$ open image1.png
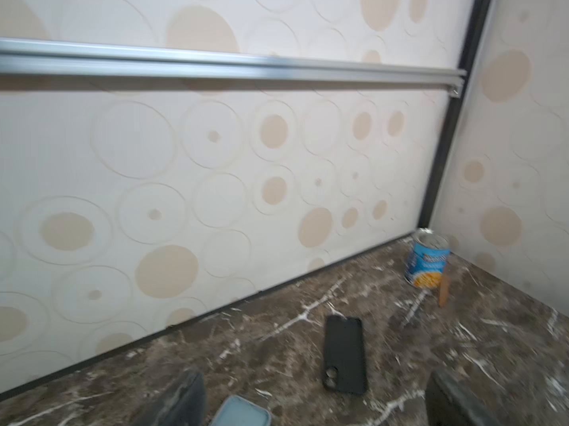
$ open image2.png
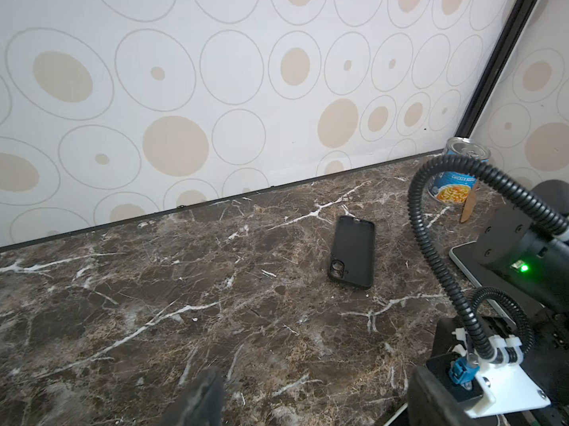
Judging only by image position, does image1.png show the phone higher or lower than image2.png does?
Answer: lower
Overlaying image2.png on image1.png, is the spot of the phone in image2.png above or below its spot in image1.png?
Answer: above
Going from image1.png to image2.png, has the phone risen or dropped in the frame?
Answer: risen
